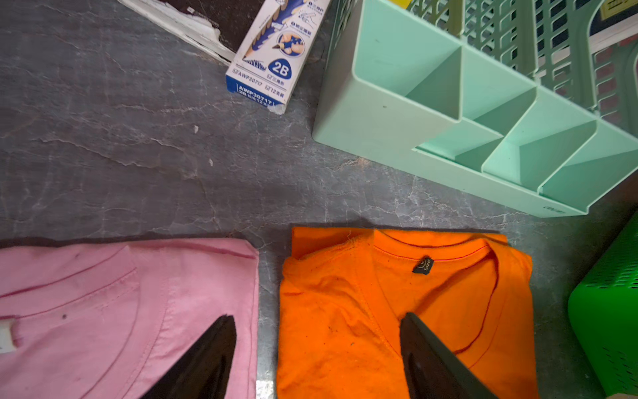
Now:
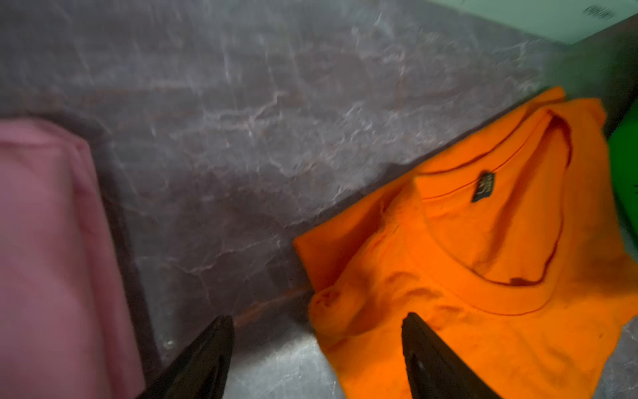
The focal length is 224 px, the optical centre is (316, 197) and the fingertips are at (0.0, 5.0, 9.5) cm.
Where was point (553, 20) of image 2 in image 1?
[524, 206]
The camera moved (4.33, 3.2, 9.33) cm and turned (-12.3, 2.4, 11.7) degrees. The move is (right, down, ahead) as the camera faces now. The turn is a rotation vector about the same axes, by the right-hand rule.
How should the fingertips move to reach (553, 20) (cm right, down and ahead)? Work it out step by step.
In image 1: (524, 206)
Lens distortion: small, but non-square pixels can throw off triangulation
Depth ~ 17.4 cm
Right of the camera ~ 18.5 cm
Down from the camera ~ -12.9 cm
From the fingertips = (right, down, depth) - fingertips = (18.5, -12.9, 17.4) - (0.0, 5.0, 9.5) = (18.5, -17.9, 7.9) cm
Would closing now pinch that exact spot? no
